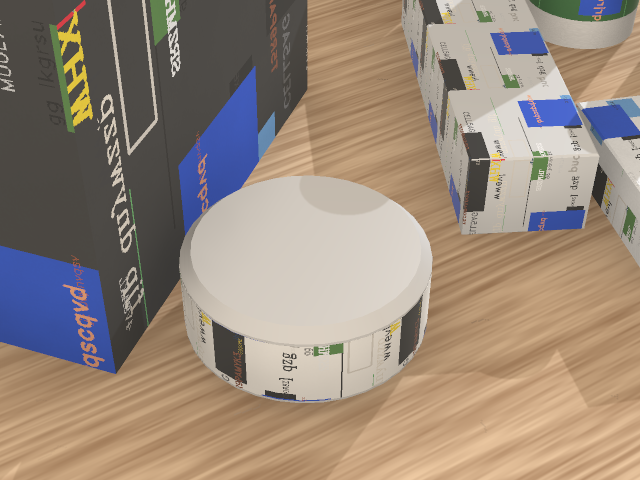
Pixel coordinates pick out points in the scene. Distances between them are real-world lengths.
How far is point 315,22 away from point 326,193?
18.9cm

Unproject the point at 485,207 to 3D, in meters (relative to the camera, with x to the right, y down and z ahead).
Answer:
(0.063, -0.012, 0.412)

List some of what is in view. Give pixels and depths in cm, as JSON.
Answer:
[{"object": "can", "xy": [305, 288], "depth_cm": 34.6}]

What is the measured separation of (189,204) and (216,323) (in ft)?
0.22

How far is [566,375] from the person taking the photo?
0.36 metres

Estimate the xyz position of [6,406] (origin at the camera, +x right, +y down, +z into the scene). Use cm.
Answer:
(-10.2, 5.4, 35.4)

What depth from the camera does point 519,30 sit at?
0.47 meters

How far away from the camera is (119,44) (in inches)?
12.35

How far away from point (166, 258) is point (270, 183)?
4.6 centimetres

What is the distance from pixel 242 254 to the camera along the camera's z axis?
35.8 cm

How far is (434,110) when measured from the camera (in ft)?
1.53

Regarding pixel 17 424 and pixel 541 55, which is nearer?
pixel 17 424

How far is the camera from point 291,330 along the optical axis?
33.3cm

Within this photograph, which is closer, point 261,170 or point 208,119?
point 208,119

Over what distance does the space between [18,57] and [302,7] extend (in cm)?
19.7

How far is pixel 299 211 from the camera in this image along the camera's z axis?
37.6 cm

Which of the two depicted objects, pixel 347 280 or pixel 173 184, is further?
pixel 173 184

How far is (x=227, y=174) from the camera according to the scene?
42.3 centimetres
